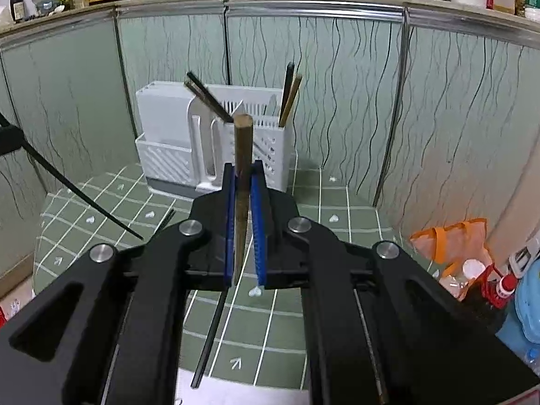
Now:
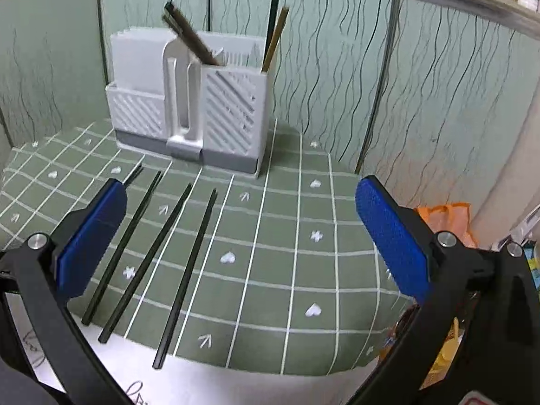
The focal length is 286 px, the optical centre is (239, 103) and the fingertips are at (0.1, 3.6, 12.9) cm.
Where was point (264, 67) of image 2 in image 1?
[282, 121]
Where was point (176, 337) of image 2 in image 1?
[211, 361]
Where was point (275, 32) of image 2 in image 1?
[291, 92]
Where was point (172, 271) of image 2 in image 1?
[206, 306]
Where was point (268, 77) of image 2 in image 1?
[286, 129]
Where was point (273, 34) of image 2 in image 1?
[289, 94]
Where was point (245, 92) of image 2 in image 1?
[265, 145]
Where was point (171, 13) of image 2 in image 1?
[193, 80]
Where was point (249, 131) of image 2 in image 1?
[271, 178]
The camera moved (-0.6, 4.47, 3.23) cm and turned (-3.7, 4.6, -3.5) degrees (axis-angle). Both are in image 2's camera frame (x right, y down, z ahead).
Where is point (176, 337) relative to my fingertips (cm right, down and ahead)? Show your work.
Same point in image 1: (211, 361)
Lens distortion: too large to triangulate
Estimated depth ≈ 19.3 cm
Right of the camera ≈ -5.8 cm
Down from the camera ≈ 21.6 cm
From the fingertips = (right, down, depth) - fingertips = (-5.8, 21.6, 19.3) - (0.1, 3.6, 12.9) = (-5.9, 18.0, 6.4) cm
If I closed now, would that point be between the fingertips? no
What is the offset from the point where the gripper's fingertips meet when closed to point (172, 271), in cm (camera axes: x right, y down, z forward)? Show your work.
Same point in image 1: (206, 306)
Lens distortion: too large to triangulate
Estimated depth ≈ 25.9 cm
Right of the camera ≈ -7.1 cm
Down from the camera ≈ 17.8 cm
From the fingertips = (right, down, depth) - fingertips = (-7.1, 17.8, 25.9) - (0.1, 3.6, 12.9) = (-7.2, 14.2, 13.0) cm
If I closed now, would that point be between the fingertips? no
